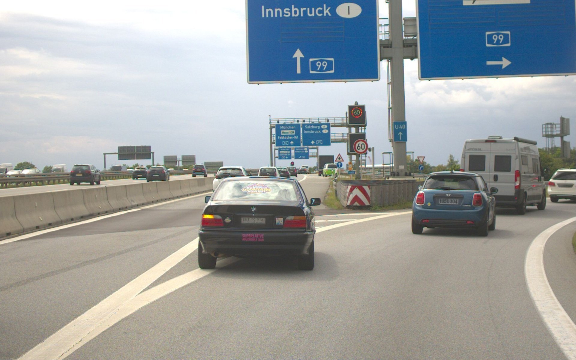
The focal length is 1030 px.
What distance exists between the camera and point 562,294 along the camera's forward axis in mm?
12675

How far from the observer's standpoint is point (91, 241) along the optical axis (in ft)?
66.6

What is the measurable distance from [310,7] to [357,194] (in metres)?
12.6

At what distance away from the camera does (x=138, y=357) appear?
26.8ft

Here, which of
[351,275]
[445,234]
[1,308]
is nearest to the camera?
[1,308]

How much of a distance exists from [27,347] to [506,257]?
10.9 metres

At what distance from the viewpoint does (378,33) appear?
146ft

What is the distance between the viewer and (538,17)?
146 feet

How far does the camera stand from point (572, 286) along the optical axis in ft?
44.3

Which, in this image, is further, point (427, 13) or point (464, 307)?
point (427, 13)

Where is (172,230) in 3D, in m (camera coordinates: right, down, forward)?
(-2.59, 1.24, 23.49)

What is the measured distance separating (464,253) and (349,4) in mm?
27579

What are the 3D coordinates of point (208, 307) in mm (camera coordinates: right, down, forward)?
(-848, 1416, 11204)

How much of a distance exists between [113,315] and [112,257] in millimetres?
6652

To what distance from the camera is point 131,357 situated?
26.9 feet

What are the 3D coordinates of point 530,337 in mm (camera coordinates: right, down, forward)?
(2213, 1449, 9314)

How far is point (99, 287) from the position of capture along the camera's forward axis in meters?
12.7

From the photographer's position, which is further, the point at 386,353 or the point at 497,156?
the point at 497,156

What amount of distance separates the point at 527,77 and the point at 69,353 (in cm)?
3868

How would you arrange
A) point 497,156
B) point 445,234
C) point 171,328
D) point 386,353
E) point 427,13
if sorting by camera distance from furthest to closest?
point 427,13
point 497,156
point 445,234
point 171,328
point 386,353

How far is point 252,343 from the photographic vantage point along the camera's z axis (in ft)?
29.2

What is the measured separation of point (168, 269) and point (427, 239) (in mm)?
8101

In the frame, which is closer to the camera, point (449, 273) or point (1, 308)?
point (1, 308)
